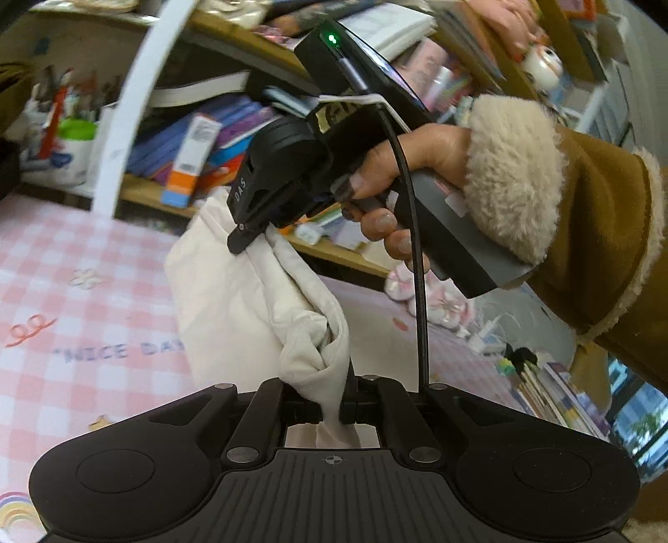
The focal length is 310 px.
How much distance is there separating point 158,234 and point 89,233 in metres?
0.112

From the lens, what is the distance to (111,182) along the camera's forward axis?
351mm

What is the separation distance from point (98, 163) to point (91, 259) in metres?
0.211

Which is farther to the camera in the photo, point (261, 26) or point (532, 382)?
point (532, 382)

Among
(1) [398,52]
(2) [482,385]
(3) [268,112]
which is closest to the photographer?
(1) [398,52]

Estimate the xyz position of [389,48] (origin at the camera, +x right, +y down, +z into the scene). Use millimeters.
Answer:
(82, -362, 364)

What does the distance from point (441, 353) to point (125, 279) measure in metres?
0.556

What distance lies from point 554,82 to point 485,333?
651 mm

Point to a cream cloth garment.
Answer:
(234, 293)

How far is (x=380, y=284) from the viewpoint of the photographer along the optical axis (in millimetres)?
719

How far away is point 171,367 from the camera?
255mm

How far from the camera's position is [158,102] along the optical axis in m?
0.343

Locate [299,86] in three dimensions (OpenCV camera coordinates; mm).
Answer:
(-66, -368, 483)

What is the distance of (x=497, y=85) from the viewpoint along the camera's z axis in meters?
0.508

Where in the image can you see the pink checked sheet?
(63, 267)

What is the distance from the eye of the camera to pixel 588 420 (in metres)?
0.463

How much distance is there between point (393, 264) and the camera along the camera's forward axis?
0.692 m

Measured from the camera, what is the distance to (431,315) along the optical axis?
0.654 m

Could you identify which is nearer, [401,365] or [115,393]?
[115,393]
